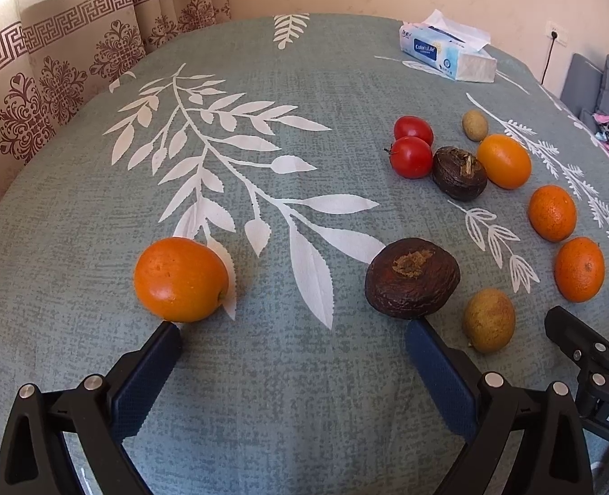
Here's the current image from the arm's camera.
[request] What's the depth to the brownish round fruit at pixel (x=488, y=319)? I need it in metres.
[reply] ~0.097 m
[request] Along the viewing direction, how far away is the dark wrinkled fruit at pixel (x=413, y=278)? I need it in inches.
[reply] ~4.0 in
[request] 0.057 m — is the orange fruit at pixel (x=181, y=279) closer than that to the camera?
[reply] no
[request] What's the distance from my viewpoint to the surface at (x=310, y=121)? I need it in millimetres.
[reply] ~200 mm
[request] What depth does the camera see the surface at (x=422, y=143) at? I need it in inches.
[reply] ~6.0 in
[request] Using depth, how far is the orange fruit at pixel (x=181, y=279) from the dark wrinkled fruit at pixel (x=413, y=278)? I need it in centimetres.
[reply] ~8.8 cm
